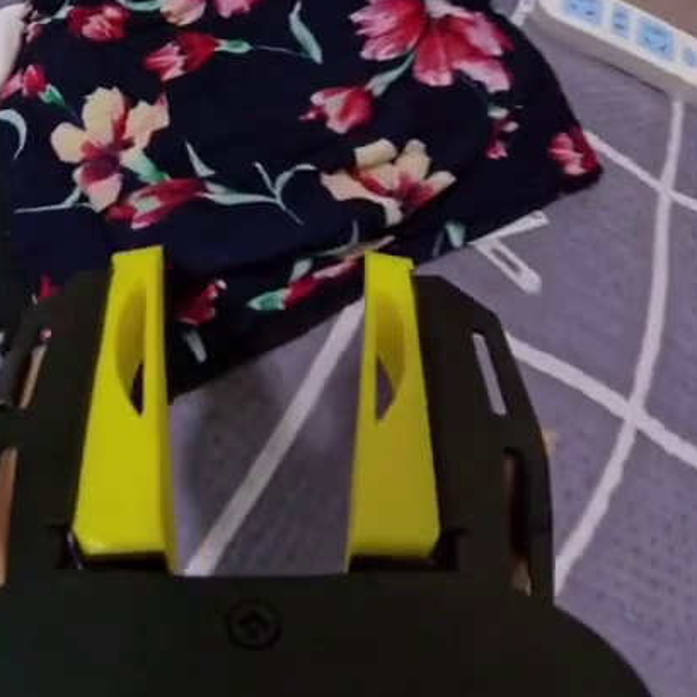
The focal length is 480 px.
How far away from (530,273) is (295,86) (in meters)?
0.159

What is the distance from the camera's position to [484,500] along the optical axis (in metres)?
0.077

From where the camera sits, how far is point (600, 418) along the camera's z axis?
0.240 meters

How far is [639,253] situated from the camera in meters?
0.274

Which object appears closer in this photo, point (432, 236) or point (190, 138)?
point (190, 138)

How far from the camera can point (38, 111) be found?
0.612 feet

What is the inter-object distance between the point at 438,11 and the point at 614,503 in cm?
27.2

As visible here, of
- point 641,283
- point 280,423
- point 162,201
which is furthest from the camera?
point 641,283

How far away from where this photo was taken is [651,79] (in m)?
0.310

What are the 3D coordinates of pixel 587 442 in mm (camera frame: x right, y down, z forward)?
(122, 51, 235)

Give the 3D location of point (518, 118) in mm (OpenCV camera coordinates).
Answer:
(95, -117, 231)

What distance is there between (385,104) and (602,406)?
0.619 ft

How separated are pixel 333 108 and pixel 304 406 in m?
0.136

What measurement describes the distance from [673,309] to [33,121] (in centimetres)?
37.8

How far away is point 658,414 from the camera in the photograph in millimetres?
245

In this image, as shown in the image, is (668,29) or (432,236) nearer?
(432,236)

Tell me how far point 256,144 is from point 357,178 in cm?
4.6

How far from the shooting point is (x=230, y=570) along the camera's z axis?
188 millimetres

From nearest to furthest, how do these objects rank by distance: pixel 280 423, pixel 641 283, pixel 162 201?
pixel 162 201, pixel 280 423, pixel 641 283

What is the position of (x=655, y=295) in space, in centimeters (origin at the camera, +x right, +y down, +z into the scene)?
(18.8, -2.4, 26.5)

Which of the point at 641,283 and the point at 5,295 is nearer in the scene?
the point at 5,295

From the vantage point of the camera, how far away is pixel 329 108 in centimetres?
20.1

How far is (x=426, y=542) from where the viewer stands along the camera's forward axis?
0.234 feet
